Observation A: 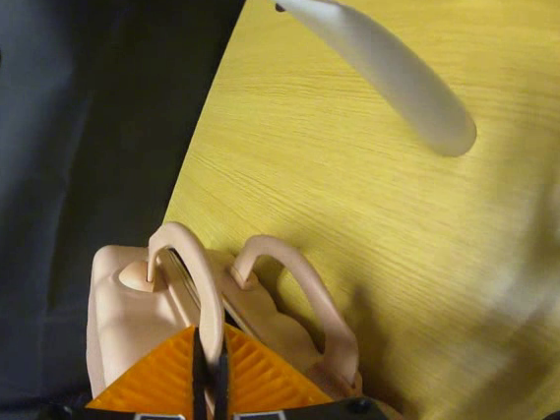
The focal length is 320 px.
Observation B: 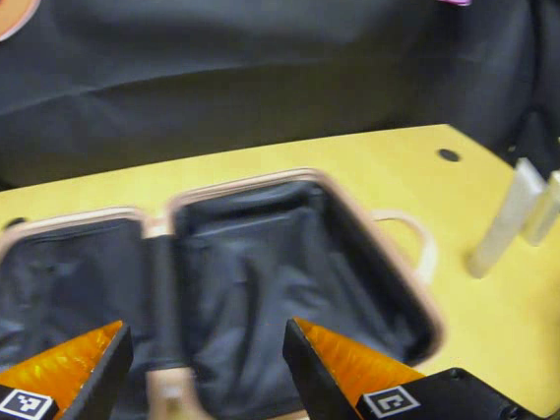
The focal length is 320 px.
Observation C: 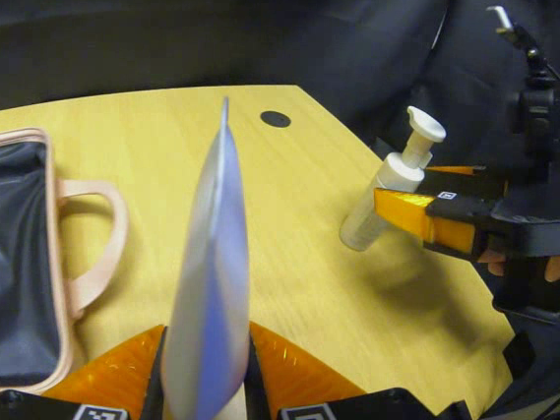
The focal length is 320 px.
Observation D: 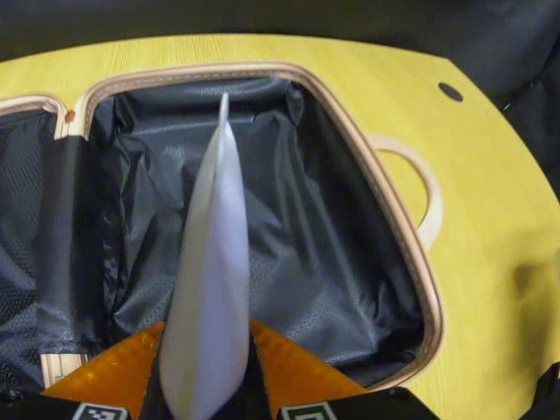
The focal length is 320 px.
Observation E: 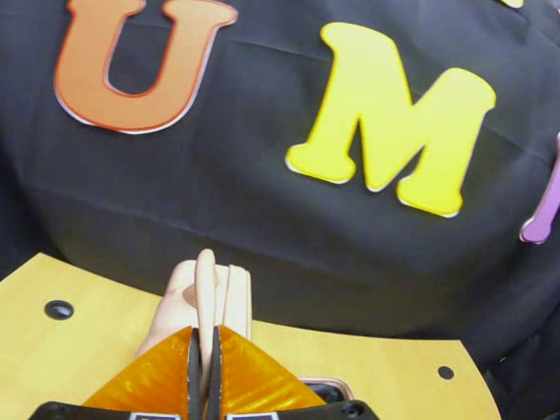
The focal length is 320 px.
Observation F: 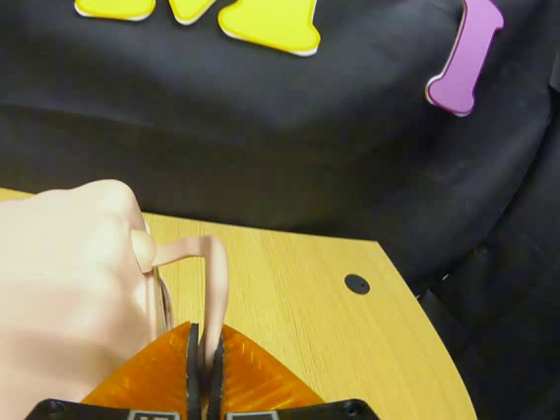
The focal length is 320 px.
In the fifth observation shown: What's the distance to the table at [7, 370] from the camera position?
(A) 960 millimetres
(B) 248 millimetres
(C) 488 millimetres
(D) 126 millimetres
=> (B) 248 millimetres
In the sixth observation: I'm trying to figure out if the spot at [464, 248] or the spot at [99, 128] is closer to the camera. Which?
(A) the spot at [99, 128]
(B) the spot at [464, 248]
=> (A) the spot at [99, 128]
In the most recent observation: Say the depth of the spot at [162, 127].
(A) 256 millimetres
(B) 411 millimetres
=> (B) 411 millimetres
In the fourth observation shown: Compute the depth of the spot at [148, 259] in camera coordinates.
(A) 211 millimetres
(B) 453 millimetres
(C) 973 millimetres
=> (A) 211 millimetres
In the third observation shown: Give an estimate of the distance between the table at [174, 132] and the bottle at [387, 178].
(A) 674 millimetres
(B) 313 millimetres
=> (B) 313 millimetres
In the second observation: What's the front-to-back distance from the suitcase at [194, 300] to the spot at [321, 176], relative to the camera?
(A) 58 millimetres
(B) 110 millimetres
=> (B) 110 millimetres
